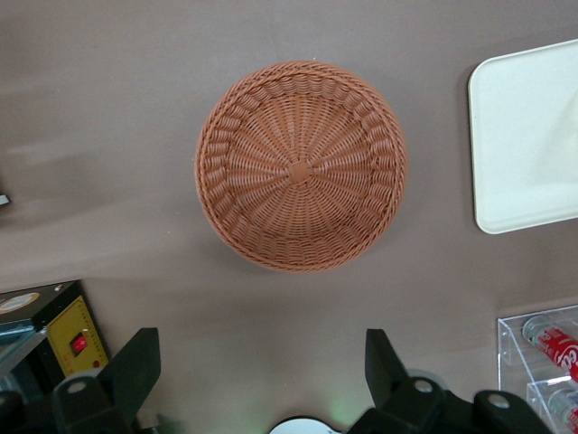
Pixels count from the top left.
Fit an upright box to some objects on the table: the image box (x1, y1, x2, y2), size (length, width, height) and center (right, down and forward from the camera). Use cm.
brown wicker basket: [196, 61, 406, 272]; [28.2, 27.8, 6.0]; [1.8, -6.4, 50.8] cm

